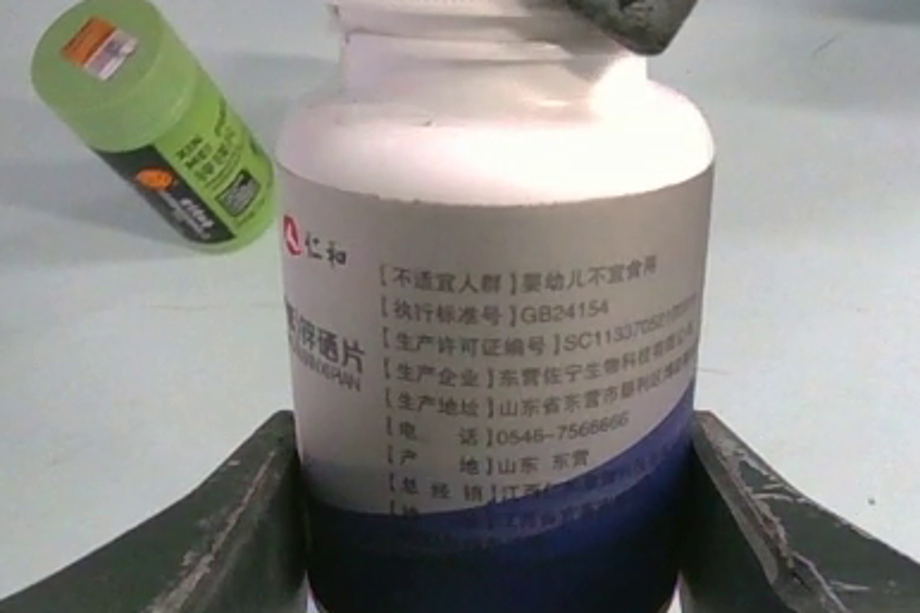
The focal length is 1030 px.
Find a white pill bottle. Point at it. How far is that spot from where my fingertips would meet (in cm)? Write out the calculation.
Where the fingertips would meet: at (508, 438), depth ≈ 14.9 cm
White pill bottle: at (494, 161), depth ≈ 9.7 cm
Forward = object depth − fingertip depth = 9.7 − 14.9 = -5.2 cm
Right of the fingertips ≈ -0.1 cm
Down from the fingertips ≈ -3.3 cm
Distance = √(forward² + right² + down²) = √((-5.2)² + (-0.1)² + (-3.3)²) = 6.2 cm
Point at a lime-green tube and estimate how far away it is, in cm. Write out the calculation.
Position in the image: (115, 72)
Edges: (116, 170), (209, 77)
Size in the image = √((209 − 116)² + (170 − 77)²) = 132 px
Real size ≈ 4.7 cm
Depth = focal length × real size / size in the image = 1030 × 4.7 / 132 = 36.7 cm
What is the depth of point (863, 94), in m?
0.409
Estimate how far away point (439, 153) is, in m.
0.097
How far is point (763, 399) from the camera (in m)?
0.365
